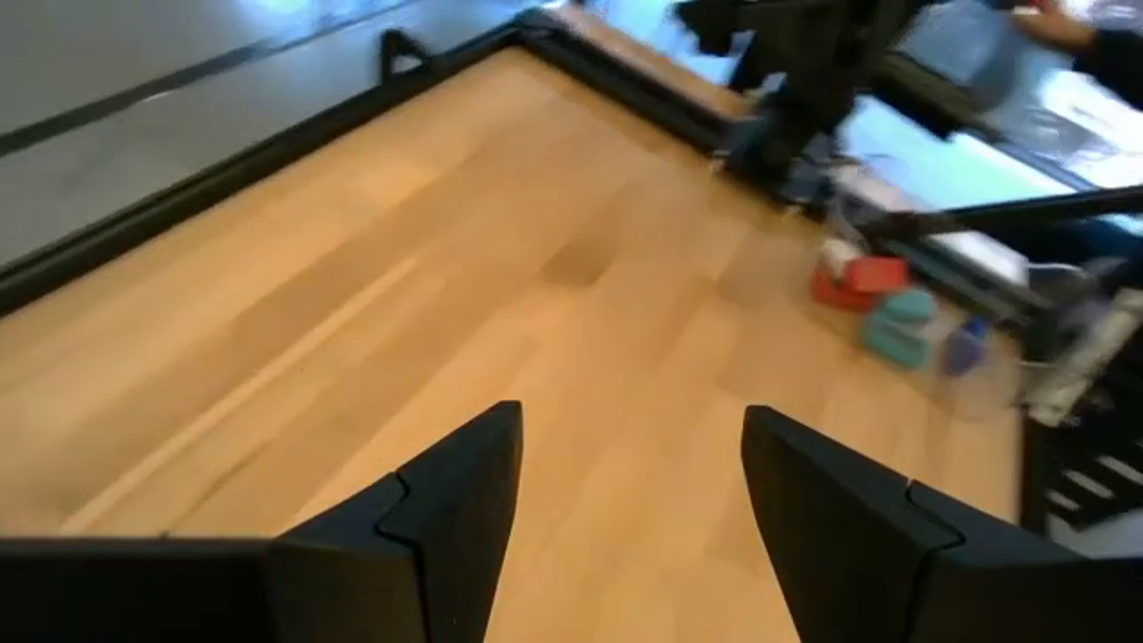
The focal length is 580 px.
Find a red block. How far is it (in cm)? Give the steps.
Position in the image: (876, 274)
Endpoints: (845, 275), (908, 275)
Size in the image = 908 − 845 = 63 px
Physical size ≈ 6.8 cm
Distance from the camera = focal length × physical size ÷ size in the image = 580 × 6.8 ÷ 63 = 62.6 cm
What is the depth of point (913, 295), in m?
0.616
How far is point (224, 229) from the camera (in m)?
0.465
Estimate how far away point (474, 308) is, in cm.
48.5
